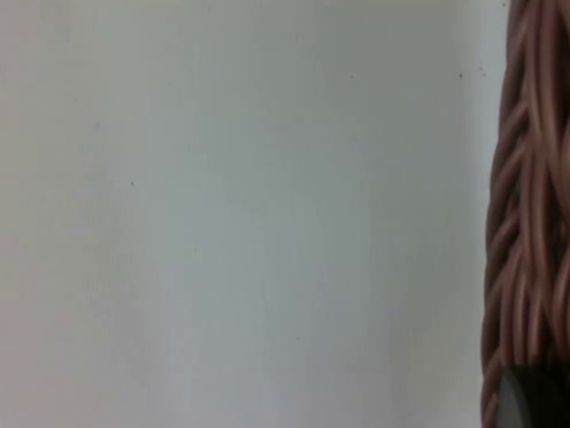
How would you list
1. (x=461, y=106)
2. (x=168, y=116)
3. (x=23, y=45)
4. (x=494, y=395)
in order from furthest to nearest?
1. (x=461, y=106)
2. (x=168, y=116)
3. (x=23, y=45)
4. (x=494, y=395)

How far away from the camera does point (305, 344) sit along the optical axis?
0.273 m

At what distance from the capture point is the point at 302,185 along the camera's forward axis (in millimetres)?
265

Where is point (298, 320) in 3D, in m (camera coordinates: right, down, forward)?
(0.005, 0.041, 0.271)

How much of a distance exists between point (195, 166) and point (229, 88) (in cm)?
3.0

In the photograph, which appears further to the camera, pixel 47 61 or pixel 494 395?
pixel 47 61

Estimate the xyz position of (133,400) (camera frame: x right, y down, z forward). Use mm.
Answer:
(-52, 65, 246)

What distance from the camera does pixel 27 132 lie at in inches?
8.73

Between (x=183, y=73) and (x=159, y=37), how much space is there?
0.54 inches

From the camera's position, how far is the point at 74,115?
227 mm

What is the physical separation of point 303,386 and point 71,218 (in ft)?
0.361

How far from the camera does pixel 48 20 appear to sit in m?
0.221

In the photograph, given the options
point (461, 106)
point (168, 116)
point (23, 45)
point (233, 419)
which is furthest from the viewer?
point (461, 106)

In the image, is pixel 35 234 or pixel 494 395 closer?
pixel 494 395

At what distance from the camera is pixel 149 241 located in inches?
9.53

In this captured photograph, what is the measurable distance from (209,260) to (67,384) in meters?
0.062

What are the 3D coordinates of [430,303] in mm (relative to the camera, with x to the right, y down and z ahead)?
(62, 38, 297)

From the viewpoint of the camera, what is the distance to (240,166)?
253 mm

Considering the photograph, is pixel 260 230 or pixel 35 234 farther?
pixel 260 230

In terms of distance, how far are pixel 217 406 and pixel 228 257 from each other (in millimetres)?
56

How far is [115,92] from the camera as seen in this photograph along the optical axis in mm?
232

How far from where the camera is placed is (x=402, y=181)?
28.5cm

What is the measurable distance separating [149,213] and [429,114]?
0.121m
